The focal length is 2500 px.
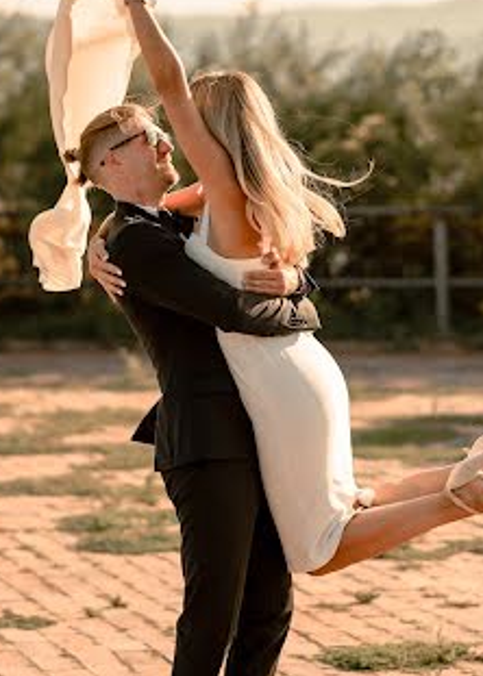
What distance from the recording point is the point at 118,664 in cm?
905

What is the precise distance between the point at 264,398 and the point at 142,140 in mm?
771

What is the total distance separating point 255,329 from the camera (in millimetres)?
6474

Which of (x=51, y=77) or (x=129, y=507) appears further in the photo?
(x=129, y=507)

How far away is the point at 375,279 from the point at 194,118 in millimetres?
16979

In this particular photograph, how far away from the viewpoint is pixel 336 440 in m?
6.64

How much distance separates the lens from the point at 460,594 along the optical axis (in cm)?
1030

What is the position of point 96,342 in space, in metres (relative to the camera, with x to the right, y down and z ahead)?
(-1.35, 0.04, 23.27)

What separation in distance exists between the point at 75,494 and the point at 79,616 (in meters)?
3.45

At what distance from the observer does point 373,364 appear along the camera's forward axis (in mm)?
21365

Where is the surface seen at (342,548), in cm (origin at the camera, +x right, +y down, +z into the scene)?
(27, 56, 665)

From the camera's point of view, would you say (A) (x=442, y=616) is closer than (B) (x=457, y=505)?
No

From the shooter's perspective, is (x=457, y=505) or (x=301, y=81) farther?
(x=301, y=81)

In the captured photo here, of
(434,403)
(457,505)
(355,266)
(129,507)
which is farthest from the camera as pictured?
(355,266)

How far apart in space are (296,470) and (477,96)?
17.5 meters

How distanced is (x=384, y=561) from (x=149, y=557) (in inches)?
41.9

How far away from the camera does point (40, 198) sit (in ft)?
78.4

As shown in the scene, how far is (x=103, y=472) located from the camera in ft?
47.0

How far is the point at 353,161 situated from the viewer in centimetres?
2329

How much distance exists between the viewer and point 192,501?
258 inches

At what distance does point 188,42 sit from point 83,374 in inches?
247

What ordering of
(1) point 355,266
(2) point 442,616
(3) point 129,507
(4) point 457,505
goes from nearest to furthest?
(4) point 457,505, (2) point 442,616, (3) point 129,507, (1) point 355,266

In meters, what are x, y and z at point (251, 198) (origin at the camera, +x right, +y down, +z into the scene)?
(0.03, -0.36, 6.50)
